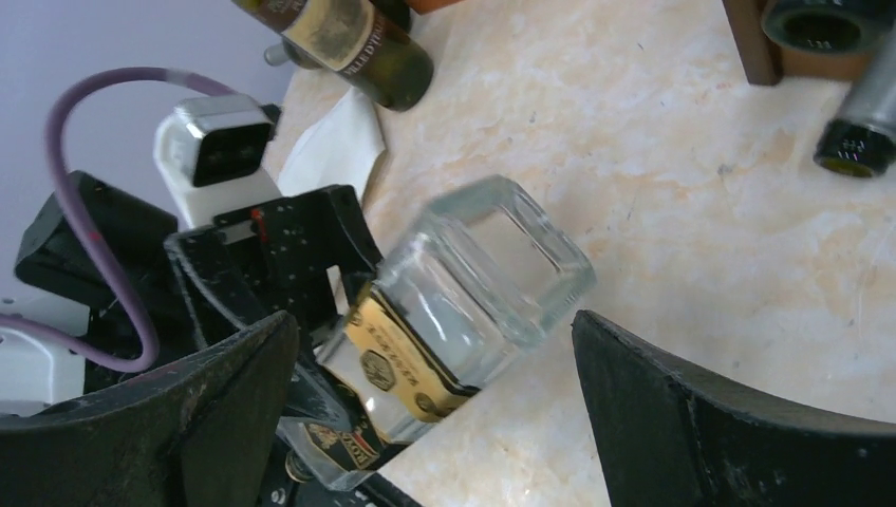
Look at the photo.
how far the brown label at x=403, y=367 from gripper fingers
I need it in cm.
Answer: I estimate 3.9 cm.
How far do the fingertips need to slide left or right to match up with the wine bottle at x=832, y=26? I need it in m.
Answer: Maybe 0.109 m right.
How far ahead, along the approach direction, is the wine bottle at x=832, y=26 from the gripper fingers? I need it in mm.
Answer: The wine bottle at x=832, y=26 is 47 mm ahead.
